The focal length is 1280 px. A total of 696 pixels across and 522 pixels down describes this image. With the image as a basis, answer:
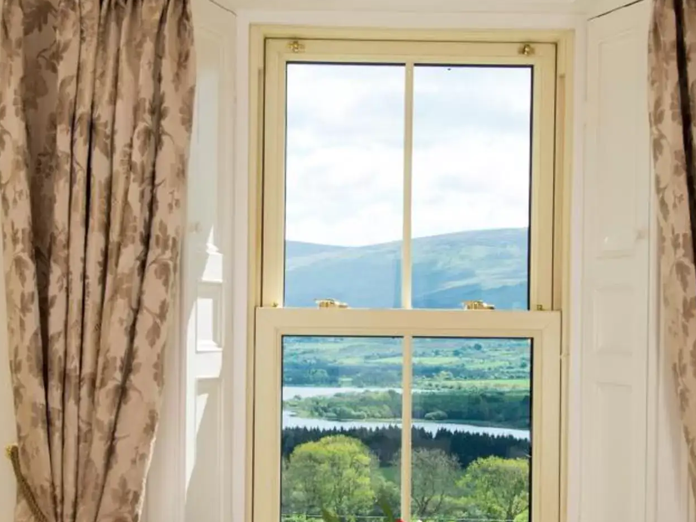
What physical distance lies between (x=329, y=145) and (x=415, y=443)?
901 mm

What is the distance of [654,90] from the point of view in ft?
10.0

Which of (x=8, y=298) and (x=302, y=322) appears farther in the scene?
(x=302, y=322)

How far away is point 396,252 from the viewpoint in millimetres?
3719

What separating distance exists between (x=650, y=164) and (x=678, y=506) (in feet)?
2.79

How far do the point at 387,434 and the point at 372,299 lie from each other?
39 centimetres

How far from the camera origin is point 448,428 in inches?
143

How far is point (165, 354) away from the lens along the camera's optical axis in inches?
121

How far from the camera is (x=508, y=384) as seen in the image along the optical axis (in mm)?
3657

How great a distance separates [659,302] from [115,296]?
1.31 m

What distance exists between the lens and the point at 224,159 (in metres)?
3.44

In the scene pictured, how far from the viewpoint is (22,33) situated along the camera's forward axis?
10.1ft

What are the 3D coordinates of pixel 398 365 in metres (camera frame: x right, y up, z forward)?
(0.15, -0.30, 3.67)

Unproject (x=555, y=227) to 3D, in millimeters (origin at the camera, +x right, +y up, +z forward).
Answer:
(599, 93, 3697)

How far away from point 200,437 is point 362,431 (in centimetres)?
57

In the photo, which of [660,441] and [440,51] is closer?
[660,441]

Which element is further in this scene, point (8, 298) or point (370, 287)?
point (370, 287)

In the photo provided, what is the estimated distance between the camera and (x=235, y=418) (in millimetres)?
3479

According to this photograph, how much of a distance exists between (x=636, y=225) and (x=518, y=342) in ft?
1.90

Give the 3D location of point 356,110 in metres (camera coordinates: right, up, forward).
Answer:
(0.02, 0.44, 3.74)

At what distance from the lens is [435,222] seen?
3722mm
